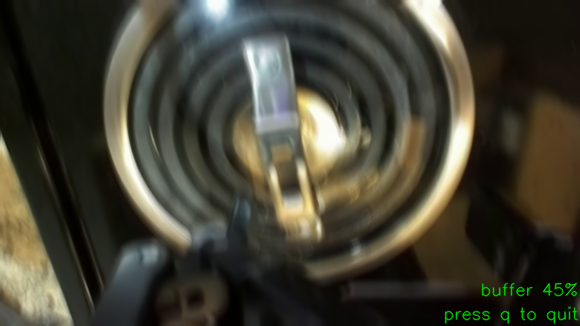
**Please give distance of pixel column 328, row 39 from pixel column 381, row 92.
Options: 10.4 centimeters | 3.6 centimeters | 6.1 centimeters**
3.6 centimeters

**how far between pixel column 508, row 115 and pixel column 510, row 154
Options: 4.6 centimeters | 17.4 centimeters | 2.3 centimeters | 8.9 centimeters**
2.3 centimeters

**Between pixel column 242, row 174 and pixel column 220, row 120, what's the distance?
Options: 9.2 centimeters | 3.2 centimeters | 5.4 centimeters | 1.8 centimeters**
3.2 centimeters

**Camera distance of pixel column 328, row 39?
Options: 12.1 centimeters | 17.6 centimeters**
17.6 centimeters

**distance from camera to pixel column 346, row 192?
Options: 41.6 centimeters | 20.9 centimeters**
20.9 centimeters

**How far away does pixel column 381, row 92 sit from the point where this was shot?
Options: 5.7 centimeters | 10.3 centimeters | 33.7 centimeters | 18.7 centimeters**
18.7 centimeters

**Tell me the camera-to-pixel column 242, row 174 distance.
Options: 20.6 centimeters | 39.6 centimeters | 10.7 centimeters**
20.6 centimeters

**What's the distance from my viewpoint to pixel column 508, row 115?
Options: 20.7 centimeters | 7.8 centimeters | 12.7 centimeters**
20.7 centimeters

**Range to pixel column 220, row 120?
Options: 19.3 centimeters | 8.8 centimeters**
19.3 centimeters

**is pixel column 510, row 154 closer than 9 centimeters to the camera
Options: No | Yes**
No

